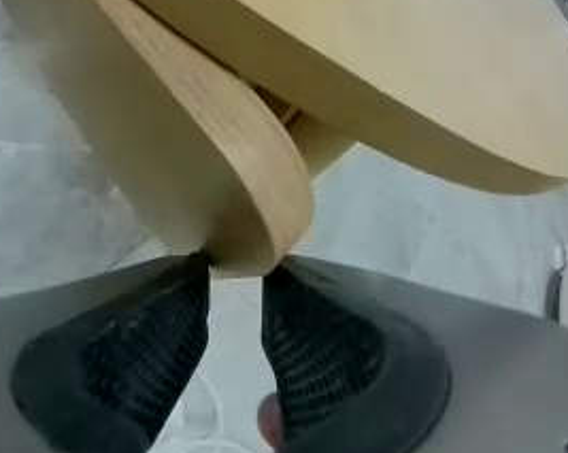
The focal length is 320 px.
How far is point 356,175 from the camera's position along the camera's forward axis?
2.145 ft

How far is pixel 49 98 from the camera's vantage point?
40.4 cm

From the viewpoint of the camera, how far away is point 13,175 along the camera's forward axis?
0.37 m

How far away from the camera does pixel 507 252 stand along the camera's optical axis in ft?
2.86

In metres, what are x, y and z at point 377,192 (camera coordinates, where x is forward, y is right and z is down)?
(0.674, 0.194, -0.064)

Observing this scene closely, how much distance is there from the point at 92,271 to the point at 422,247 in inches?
24.43

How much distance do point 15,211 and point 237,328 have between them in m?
0.35

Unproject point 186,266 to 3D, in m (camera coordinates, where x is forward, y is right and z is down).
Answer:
(0.106, -0.031, 0.014)

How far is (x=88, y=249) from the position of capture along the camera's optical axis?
1.356 feet

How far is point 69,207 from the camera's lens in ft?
1.33

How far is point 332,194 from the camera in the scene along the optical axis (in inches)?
24.30

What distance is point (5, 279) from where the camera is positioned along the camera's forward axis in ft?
1.16

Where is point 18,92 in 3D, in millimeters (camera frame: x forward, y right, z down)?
(378, -425, -179)

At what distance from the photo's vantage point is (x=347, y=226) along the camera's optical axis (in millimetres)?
619

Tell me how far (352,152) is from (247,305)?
0.37 metres
